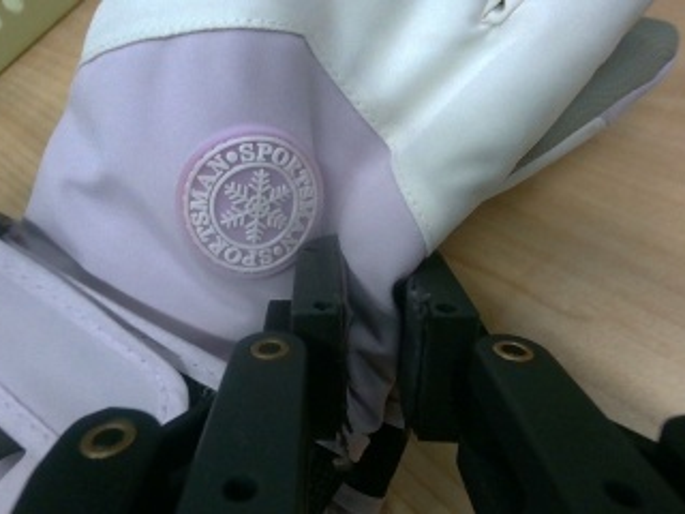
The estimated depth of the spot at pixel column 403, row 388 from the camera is 0.09 m.
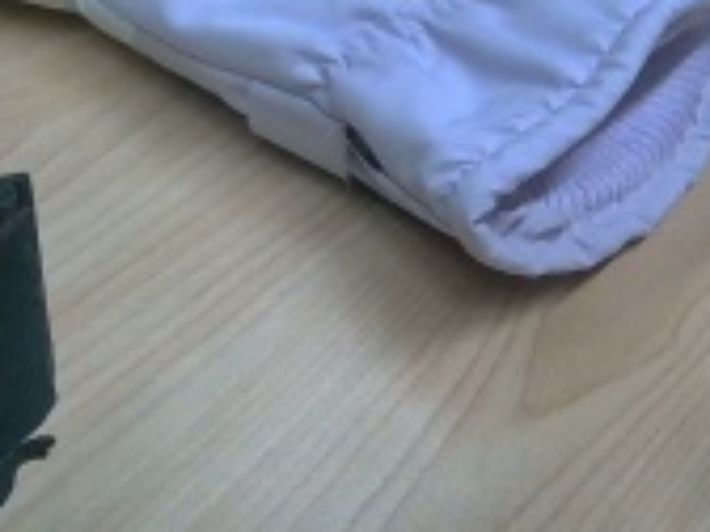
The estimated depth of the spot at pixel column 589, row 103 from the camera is 0.17 m.
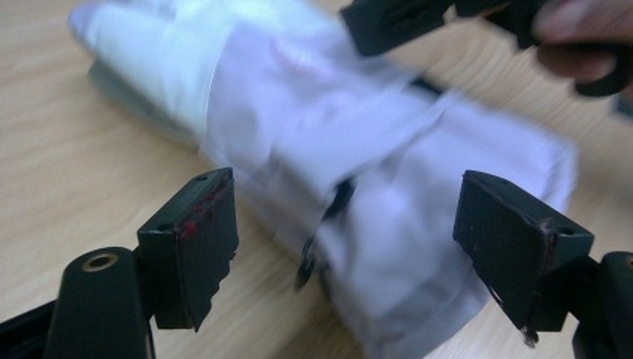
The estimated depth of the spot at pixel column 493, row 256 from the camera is 0.08 m.
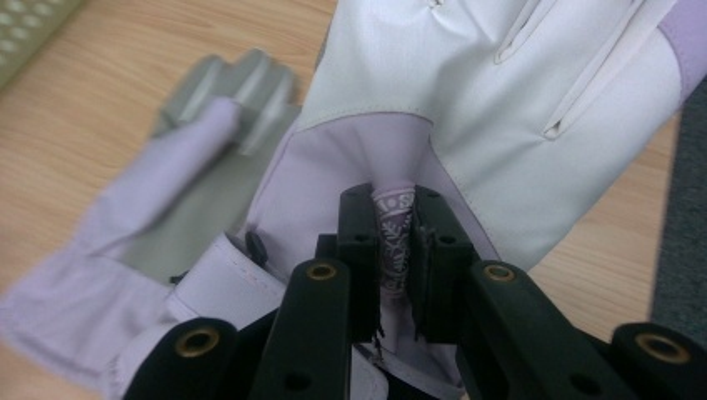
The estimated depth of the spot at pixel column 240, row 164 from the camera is 0.25 m.
